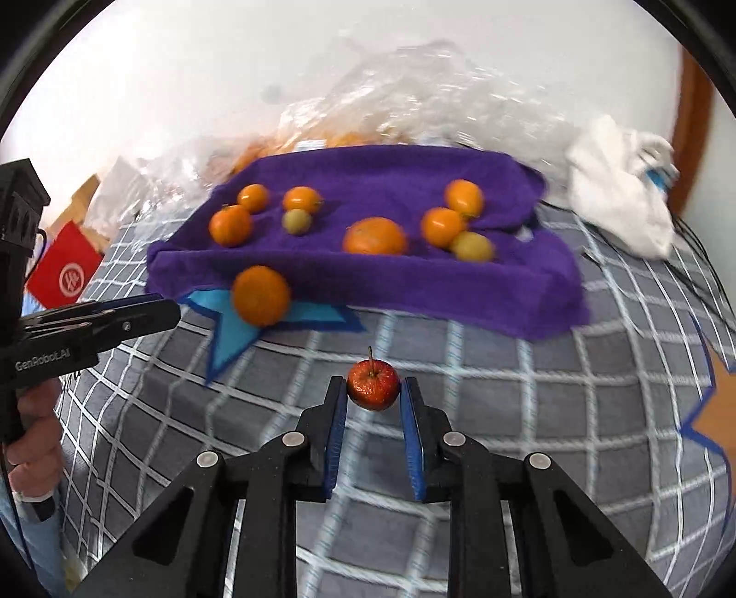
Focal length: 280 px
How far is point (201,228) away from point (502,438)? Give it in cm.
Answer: 31.7 cm
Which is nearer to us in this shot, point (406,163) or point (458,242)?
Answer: point (458,242)
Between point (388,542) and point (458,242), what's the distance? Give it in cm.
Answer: 18.0 cm
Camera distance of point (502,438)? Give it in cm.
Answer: 12.1 cm
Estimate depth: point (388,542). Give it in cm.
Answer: 9.5 cm
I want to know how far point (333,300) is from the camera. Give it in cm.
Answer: 18.8 cm
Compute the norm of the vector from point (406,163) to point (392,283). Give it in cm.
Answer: 19.6 cm
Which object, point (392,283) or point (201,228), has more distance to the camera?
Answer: point (201,228)
